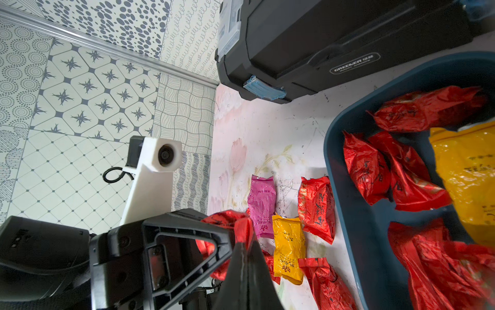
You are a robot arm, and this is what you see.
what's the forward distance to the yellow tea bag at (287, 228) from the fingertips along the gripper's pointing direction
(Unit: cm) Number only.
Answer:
16.7
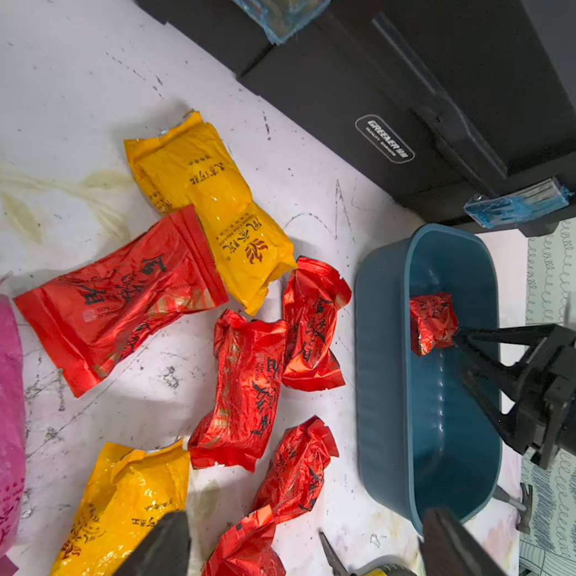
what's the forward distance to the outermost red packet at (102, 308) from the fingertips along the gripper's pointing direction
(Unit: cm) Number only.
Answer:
11.3
